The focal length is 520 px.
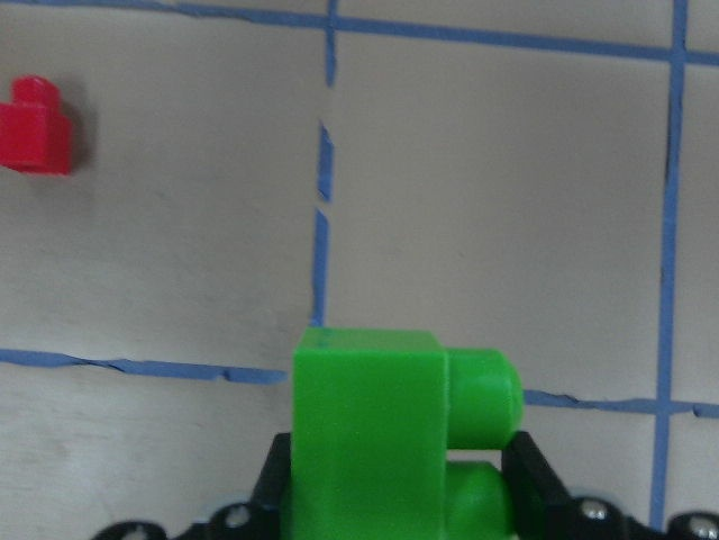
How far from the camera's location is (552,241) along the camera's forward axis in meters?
0.371

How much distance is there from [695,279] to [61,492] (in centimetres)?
47.1

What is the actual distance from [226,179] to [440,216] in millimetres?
154

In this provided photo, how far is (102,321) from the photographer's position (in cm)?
36.4

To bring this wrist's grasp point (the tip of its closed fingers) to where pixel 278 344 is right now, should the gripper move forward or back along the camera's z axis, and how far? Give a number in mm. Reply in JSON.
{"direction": "forward", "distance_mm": 205}

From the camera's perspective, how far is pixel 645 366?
0.370m

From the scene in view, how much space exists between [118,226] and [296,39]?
0.182 meters

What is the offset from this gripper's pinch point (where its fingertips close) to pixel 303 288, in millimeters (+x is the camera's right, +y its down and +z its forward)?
(-52, -45, 207)

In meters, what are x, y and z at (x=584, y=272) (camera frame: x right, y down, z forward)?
(0.158, 0.002, 0.371)

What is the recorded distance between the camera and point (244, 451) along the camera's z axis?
1.191 ft

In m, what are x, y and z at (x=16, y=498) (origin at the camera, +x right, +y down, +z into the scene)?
(-0.240, 0.159, 0.359)

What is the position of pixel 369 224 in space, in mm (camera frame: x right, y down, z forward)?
(5, -32, 369)

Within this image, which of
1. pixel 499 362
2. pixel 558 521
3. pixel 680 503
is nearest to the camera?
pixel 558 521

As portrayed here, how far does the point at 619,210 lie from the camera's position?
372mm

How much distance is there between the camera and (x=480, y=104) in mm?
373

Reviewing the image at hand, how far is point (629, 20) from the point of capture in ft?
1.236

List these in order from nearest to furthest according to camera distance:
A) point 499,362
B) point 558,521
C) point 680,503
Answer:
point 558,521, point 499,362, point 680,503

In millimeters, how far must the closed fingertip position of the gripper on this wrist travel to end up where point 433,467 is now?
31

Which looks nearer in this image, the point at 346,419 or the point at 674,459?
the point at 346,419

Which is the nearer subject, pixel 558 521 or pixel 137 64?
pixel 558 521

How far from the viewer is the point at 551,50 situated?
375 mm

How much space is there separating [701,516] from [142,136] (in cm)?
37.5

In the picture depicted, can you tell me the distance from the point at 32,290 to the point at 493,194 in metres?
0.331

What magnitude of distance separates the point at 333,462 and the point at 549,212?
0.964 feet

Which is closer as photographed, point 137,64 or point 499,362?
point 499,362

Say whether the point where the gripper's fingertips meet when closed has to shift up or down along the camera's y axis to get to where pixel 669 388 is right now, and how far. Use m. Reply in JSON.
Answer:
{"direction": "down", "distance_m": 0.026}

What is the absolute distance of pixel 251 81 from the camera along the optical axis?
14.57 inches
